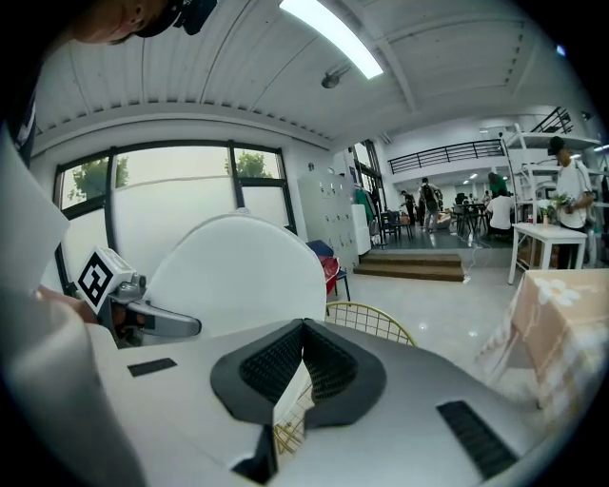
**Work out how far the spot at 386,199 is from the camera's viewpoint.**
I'd say 4.653 metres.

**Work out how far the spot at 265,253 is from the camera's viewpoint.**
I'd say 0.235 metres.

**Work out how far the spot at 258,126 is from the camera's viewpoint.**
I'd say 1.712 metres.

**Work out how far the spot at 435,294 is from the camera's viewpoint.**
I'd say 1.367 metres.

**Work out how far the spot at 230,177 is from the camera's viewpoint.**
I'd say 1.876 metres.

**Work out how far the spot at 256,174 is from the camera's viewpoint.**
I'd say 2.150 metres.

